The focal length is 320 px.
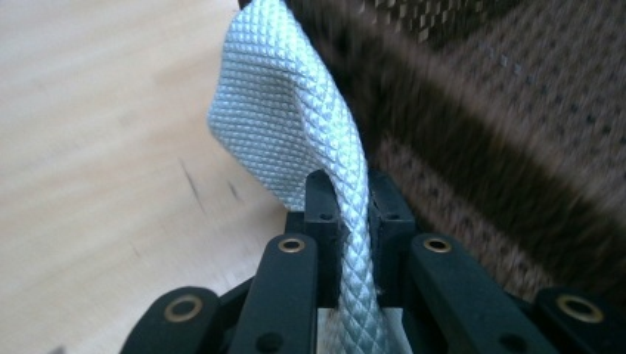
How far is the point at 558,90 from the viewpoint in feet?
0.755

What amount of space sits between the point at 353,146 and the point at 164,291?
0.452ft

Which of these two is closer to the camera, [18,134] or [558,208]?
[558,208]

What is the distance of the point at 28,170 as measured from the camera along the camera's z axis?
0.665 ft

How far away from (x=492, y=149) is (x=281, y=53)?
6.8cm

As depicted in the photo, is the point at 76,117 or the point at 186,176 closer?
the point at 186,176

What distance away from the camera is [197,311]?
57 millimetres

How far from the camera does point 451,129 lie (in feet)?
0.332

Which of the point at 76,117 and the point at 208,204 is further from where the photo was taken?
the point at 76,117

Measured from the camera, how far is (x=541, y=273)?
10.8 cm

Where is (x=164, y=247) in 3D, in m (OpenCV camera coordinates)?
(-0.083, 0.040, 0.179)

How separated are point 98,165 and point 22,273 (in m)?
0.071

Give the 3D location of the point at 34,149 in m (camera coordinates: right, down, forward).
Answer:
(-0.184, -0.018, 0.210)

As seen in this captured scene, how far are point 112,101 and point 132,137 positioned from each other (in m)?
0.040

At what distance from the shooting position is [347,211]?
0.084 m

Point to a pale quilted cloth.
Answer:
(296, 117)

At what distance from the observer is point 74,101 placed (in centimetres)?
23.1

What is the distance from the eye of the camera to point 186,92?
0.778ft
